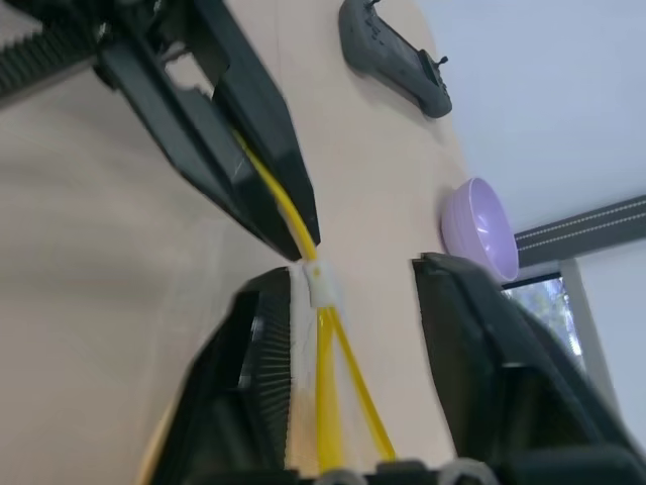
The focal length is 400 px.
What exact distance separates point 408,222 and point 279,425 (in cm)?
38.9

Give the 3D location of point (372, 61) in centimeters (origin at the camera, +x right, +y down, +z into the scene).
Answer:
(6.4, -20.0, 44.2)

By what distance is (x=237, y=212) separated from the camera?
0.321 feet

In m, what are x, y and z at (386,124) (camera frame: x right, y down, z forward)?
(0.085, -0.140, 0.482)

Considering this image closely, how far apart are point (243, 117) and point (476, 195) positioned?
0.465 meters

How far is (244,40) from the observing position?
0.103m

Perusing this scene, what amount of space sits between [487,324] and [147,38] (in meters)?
0.101

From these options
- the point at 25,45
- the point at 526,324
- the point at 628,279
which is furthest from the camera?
the point at 628,279

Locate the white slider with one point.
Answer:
(321, 284)

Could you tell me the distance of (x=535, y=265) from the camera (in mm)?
682

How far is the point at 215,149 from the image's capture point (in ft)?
0.308

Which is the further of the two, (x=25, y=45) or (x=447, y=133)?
(x=447, y=133)

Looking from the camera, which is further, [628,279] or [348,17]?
[628,279]

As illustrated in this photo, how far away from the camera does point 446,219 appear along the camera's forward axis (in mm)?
493

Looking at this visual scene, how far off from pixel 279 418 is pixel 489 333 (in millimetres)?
40

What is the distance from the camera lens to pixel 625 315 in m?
0.620

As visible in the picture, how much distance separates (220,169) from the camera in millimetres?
94

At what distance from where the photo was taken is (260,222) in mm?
101
